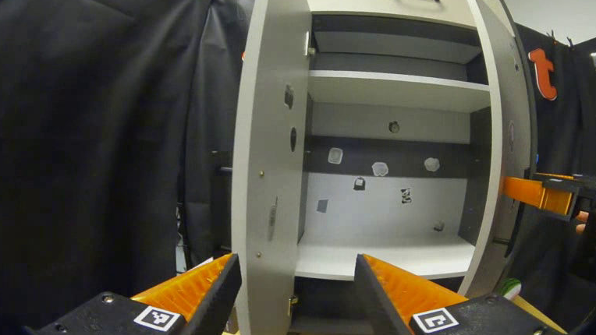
Prompt: What's the extra depth of the spot at pixel 164,185 beyond the spot at pixel 119,253 in centimeters? A rough figure will do.
Response: By about 15 cm.

Prompt: The spot at pixel 416,58 is how far from the spot at pixel 435,86 in centimeters? A rough figure will do.
Response: My estimate is 25 cm.

Prompt: Guess how far the spot at pixel 435,86 is from the lens. Answer in centimeters. A rough figure will do.
Response: Roughly 42 cm from the viewpoint.

Prompt: How far is the spot at pixel 193,19 from me, looking through this camera in centimeters? A rough figure will do.
Response: Around 68 cm.

Prompt: closer one? the spot at pixel 426,262 / the spot at pixel 218,280
Response: It looks like the spot at pixel 218,280 is nearer.

Prompt: how far away is the spot at pixel 416,58 from the camera in this shot
Answer in centimeters. A rough figure will do.
Response: Close to 60 cm.

Prompt: The spot at pixel 193,19 is how far from the spot at pixel 218,280 in centimeters? A rough figure will do.
Response: About 93 cm apart.

